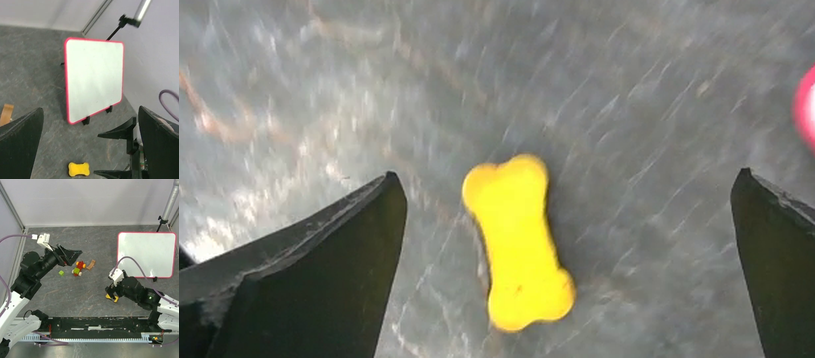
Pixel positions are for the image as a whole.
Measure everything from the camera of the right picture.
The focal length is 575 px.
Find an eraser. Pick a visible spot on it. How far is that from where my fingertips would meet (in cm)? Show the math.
Where the fingertips would meet: pixel (569, 187), depth ≈ 15.0 cm
Eraser: pixel (517, 240), depth ≈ 24.7 cm
Ahead = object depth - fingertip depth = 24.7 - 15.0 = 9.7 cm
Right of the fingertips ≈ -2.3 cm
Down from the fingertips ≈ 3.4 cm
Straight-line distance = √(ahead² + right² + down²) = √(9.7² + (-2.3)² + 3.4²) = 10.5 cm
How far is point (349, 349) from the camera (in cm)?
11.2
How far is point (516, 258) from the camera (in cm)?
24.7
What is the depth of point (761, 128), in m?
0.287
